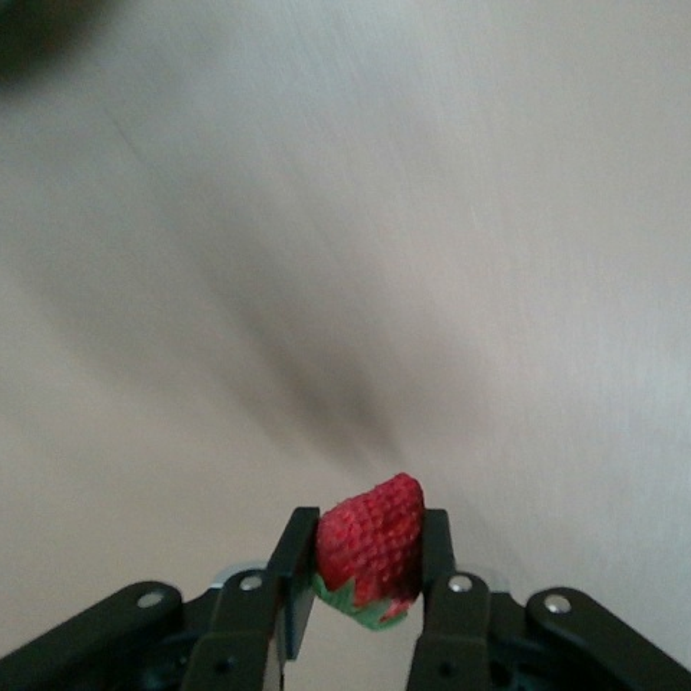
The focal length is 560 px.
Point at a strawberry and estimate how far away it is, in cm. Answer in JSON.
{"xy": [369, 536], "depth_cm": 13.6}
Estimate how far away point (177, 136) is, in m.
0.193
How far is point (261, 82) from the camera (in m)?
0.187
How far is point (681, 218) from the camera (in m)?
0.180
